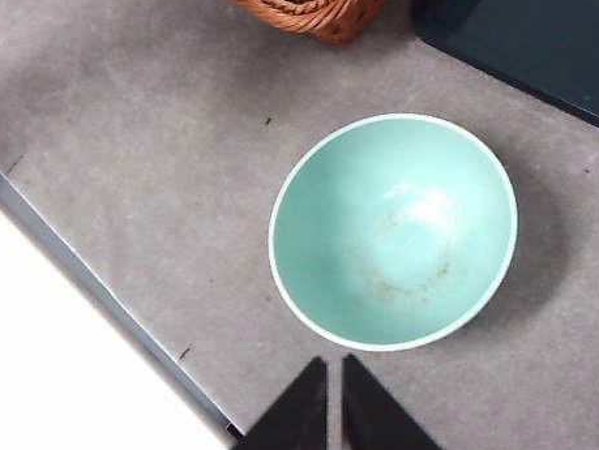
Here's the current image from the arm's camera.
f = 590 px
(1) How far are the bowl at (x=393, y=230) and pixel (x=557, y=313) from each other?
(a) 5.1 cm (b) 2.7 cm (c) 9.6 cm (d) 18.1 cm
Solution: c
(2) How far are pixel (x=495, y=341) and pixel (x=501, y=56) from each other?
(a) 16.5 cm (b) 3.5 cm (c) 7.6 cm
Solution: a
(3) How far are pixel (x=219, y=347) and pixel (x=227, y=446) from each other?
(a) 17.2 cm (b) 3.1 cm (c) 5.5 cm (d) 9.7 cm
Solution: c
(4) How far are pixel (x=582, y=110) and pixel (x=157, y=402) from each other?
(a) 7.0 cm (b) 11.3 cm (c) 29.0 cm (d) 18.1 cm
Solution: c
